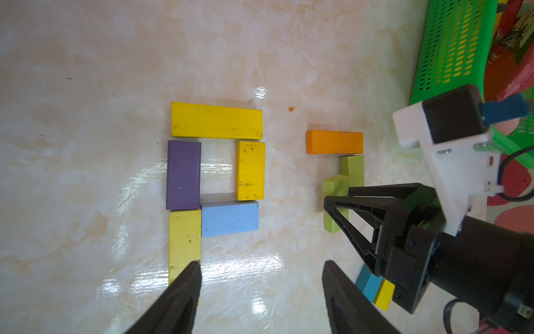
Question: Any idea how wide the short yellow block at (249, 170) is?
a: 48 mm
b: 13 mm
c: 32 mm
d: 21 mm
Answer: c

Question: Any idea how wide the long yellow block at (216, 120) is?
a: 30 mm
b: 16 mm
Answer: a

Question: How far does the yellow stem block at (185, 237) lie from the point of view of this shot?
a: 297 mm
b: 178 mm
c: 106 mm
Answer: b

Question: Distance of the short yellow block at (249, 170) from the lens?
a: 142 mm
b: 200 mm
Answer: b

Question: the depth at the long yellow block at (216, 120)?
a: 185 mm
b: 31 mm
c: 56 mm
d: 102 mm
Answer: a

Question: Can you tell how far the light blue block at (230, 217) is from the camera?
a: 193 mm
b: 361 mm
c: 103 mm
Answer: a

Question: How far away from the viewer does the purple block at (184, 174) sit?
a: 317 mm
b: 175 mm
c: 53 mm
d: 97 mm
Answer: b

